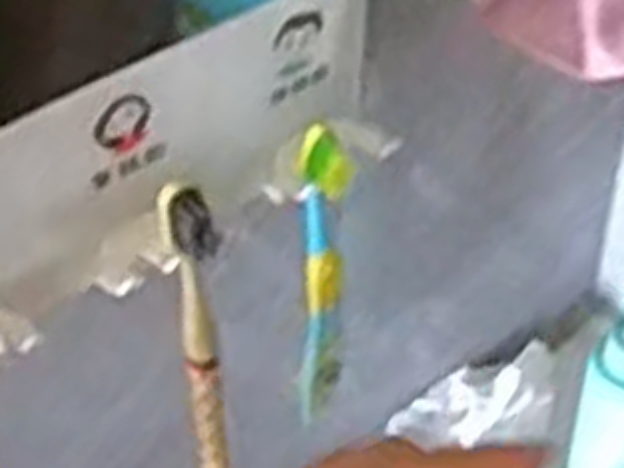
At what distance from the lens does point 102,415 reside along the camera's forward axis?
633 mm

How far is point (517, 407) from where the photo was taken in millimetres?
774

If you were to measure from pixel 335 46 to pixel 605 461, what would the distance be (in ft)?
1.10

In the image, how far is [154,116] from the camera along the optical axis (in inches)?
16.89

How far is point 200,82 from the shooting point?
1.415 feet

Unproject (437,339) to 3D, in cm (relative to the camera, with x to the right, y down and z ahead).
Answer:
(6.7, 5.6, 79.7)

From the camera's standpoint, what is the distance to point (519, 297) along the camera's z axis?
2.620 feet

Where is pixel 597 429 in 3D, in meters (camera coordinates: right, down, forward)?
(0.136, 0.093, 0.709)

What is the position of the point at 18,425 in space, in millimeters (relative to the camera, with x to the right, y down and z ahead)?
(-117, 77, 605)

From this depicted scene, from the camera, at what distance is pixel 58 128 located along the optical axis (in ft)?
1.34

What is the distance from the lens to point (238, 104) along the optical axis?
45.0cm

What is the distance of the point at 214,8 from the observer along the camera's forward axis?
0.43m

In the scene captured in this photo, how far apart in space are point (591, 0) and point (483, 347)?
0.33 meters

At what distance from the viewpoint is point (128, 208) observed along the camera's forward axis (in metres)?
0.45
